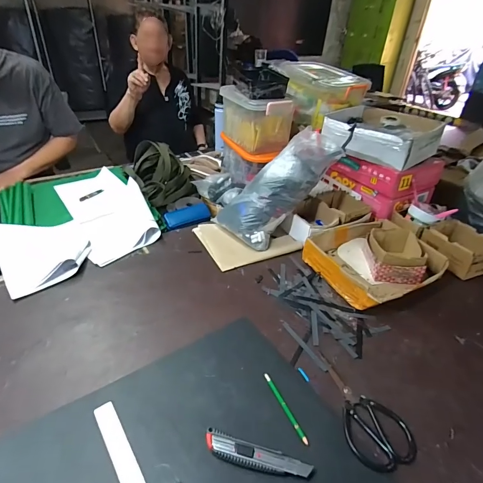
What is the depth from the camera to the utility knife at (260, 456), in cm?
50.0
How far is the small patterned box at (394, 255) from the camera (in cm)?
90.4
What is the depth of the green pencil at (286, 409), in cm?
57.6
